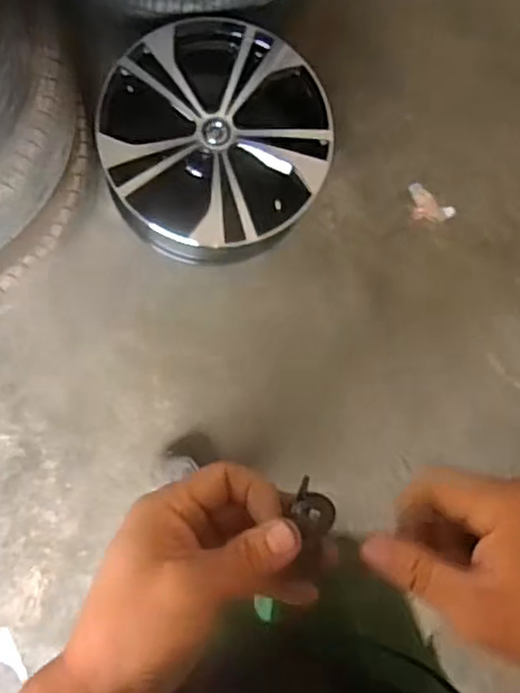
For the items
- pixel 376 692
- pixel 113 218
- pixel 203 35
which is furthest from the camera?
pixel 113 218

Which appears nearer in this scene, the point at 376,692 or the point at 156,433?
the point at 376,692

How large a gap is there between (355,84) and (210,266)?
54.4 cm

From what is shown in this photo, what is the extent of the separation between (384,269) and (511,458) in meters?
0.469

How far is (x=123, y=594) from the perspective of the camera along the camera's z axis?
1.018ft

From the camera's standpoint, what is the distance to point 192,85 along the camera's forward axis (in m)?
1.231

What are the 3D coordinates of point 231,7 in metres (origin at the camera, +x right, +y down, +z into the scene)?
(-0.053, -0.625, 1.239)

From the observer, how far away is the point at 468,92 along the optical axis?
1.726m

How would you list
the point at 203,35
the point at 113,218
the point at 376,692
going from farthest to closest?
1. the point at 113,218
2. the point at 203,35
3. the point at 376,692

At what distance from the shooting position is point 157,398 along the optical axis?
4.328ft

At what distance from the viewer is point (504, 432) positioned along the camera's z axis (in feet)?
4.711

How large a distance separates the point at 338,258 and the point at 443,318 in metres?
0.264

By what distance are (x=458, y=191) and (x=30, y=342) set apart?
945 mm

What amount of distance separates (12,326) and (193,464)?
458 millimetres

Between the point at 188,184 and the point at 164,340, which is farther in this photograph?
the point at 164,340

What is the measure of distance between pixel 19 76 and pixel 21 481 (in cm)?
76.6

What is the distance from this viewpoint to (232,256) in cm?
139.3

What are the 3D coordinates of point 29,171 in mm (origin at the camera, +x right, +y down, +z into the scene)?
(-340, -259, 988)

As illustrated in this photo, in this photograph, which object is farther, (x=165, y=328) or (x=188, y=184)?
(x=165, y=328)

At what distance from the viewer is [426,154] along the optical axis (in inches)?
57.24

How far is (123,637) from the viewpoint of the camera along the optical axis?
0.999 feet

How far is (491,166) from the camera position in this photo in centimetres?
145.0

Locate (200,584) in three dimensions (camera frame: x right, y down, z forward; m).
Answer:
(-0.028, 0.109, 0.315)
